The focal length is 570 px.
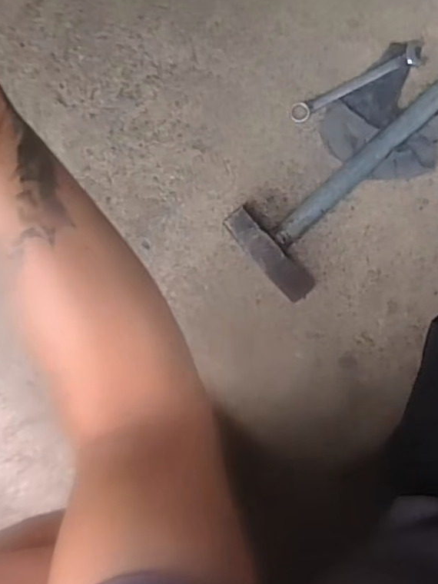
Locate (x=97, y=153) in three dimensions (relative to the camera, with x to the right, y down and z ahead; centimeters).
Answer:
(-12.8, -15.4, 63.4)

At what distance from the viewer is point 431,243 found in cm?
62.5

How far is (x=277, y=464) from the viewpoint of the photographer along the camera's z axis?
63.3cm

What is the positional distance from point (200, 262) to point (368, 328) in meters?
0.202

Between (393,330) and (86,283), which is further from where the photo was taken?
(393,330)

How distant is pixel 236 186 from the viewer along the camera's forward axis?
62.8cm

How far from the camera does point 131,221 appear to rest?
635 millimetres

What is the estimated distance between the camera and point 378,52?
612mm

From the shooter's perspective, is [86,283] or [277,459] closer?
[86,283]

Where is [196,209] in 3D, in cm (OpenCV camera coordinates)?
(-2.2, -9.4, 62.9)

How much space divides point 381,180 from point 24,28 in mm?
425

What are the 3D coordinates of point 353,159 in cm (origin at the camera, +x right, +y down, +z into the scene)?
(14.8, -14.6, 59.7)

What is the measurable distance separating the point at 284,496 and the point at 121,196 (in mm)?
368

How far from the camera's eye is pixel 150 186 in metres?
0.634

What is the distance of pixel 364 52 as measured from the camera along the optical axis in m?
0.613

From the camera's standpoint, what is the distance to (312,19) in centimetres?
61.7

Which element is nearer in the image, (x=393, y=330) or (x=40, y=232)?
(x=40, y=232)

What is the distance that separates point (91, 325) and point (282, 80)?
410mm

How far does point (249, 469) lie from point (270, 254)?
0.770ft

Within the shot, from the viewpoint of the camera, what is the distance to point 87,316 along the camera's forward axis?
0.333 meters

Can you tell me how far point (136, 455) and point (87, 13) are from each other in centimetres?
51.4
